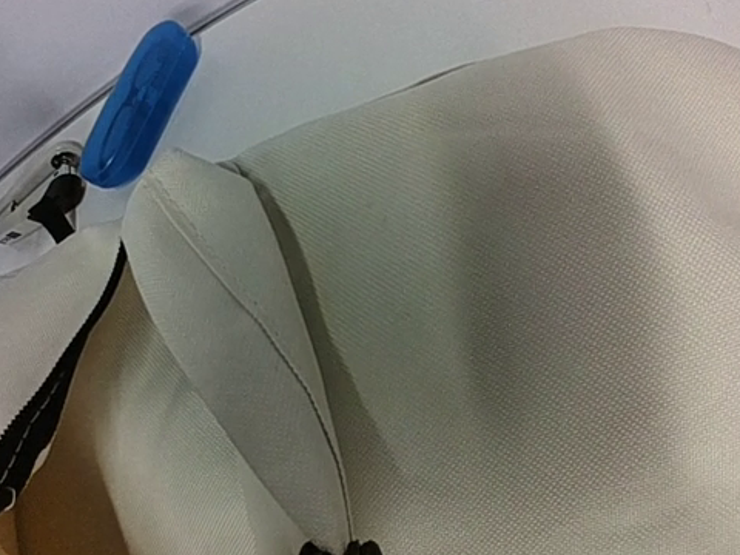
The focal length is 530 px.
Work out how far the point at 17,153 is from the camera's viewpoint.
~57.7 centimeters

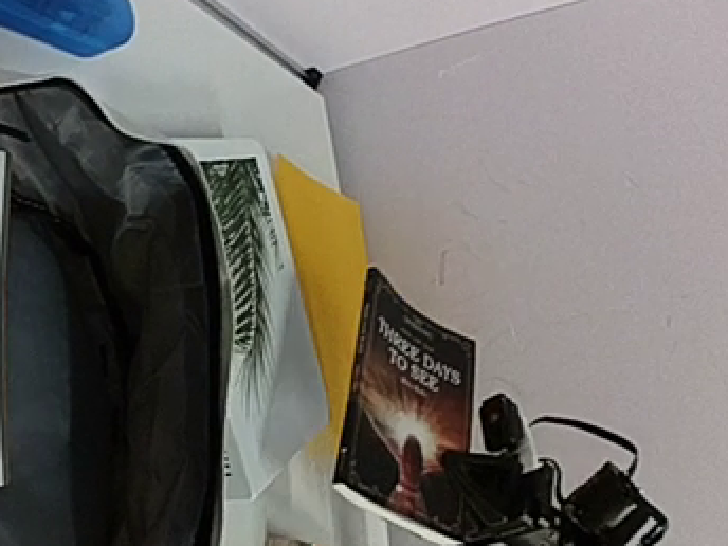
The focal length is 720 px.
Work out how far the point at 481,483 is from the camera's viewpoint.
~60.9 centimeters

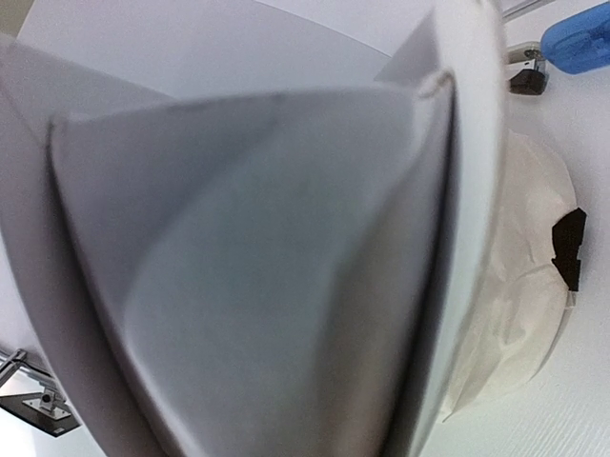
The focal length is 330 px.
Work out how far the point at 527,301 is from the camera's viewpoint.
~22.5 centimeters

